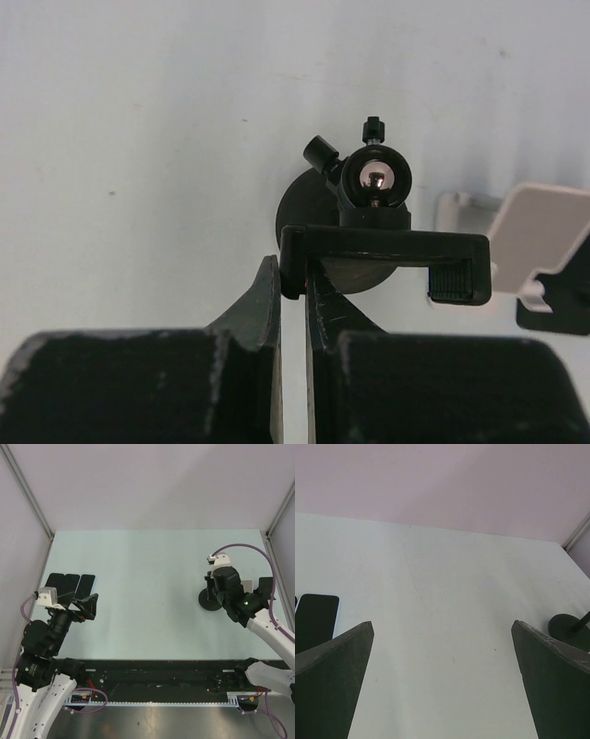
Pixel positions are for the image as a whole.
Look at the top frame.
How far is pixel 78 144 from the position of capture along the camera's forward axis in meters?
0.336

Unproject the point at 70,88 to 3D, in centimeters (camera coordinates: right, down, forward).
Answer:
(-21.9, -13.0, 34.2)

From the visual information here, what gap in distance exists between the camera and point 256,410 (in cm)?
6.5

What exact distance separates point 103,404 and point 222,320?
0.057m

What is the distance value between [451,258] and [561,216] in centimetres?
16.9

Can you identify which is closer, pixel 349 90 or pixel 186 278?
pixel 186 278

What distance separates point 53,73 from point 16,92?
3.8 centimetres

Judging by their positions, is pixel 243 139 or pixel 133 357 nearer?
pixel 133 357

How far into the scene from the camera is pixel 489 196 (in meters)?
0.355

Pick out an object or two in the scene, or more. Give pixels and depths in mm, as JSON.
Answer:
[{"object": "black phone stand", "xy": [383, 242], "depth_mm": 126}]

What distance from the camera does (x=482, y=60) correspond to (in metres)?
0.371

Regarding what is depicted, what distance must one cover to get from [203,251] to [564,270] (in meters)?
0.343

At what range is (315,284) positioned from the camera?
0.111 m

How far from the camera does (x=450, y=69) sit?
1.206 ft

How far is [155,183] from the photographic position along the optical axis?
337 millimetres

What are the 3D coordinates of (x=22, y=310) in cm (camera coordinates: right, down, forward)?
(-24.7, 7.7, 31.8)

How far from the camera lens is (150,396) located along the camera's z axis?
0.031 m

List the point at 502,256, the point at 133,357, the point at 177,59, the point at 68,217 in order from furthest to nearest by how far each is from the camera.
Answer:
the point at 177,59 > the point at 68,217 > the point at 502,256 > the point at 133,357
